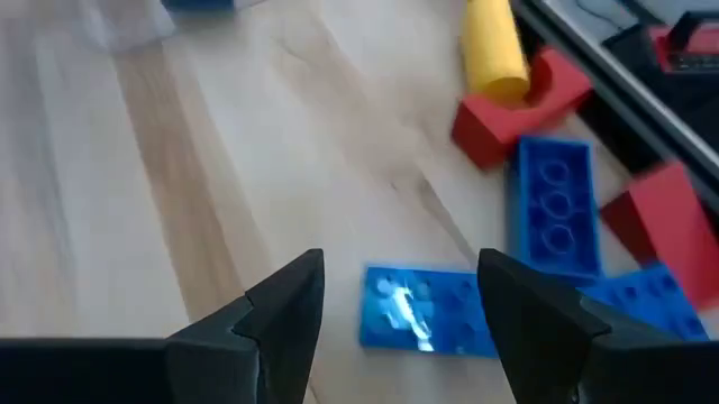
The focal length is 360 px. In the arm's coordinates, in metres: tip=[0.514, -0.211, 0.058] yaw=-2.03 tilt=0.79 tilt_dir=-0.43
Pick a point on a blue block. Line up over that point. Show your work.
Blue block: pixel (422, 313)
Spot straight below the gripper: (394, 291)
Error right in the image ≈ 0.011 m
Error up in the image ≈ -0.008 m
Image right, in the arm's axes = (cos(yaw), sin(yaw)) = (cos(-2.03), sin(-2.03)) = (-0.443, -0.896)
Image up, in the arm's axes = (-sin(yaw), cos(yaw)) = (0.896, -0.443)
Move = error right × image right + error up × image up = 0.011 × (-0.443, -0.896) + (-0.008) × (0.896, -0.443) = (-0.012, -0.006) m
Target = tip + move = (0.514, -0.211) + (-0.012, -0.006) = (0.502, -0.217) m
Distance to move = √((-0.012)² + (-0.006)²) = 0.013 m
Already lined up (within 0.02 m)? 0.013 < 0.02, so yes
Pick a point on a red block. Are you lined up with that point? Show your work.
Red block: pixel (490, 124)
Spot straight below the gripper: (394, 291)
Error right in the image ≈ 0.045 m
Error up in the image ≈ 0.074 m
Image right, in the arm's axes = (cos(yaw), sin(yaw)) = (cos(-2.03), sin(-2.03)) = (-0.443, -0.896)
Image up, in the arm's axes = (-sin(yaw), cos(yaw)) = (0.896, -0.443)
Move = error right × image right + error up × image up = 0.045 × (-0.443, -0.896) + 0.074 × (0.896, -0.443) = (0.046, -0.073) m
Target = tip + move = (0.514, -0.211) + (0.046, -0.073) = (0.560, -0.284) m
Distance to move = √(0.046² + (-0.073)²) = 0.086 m
Lined up (within 0.02 m)? 0.086 ≥ 0.02, so no
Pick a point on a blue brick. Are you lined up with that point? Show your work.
Blue brick: pixel (643, 293)
Spot straight below the gripper: (394, 291)
Error right in the image ≈ 0.098 m
Error up in the image ≈ -0.002 m
Image right, in the arm's axes = (cos(yaw), sin(yaw)) = (cos(-2.03), sin(-2.03)) = (-0.443, -0.896)
Image up, in the arm's axes = (-sin(yaw), cos(yaw)) = (0.896, -0.443)
Move = error right × image right + error up × image up = 0.098 × (-0.443, -0.896) + (-0.002) × (0.896, -0.443) = (-0.045, -0.087) m
Target = tip + move = (0.514, -0.211) + (-0.045, -0.087) = (0.469, -0.298) m
Distance to move = √((-0.045)² + (-0.087)²) = 0.098 m
Lined up (within 0.02 m)? 0.098 ≥ 0.02, so no
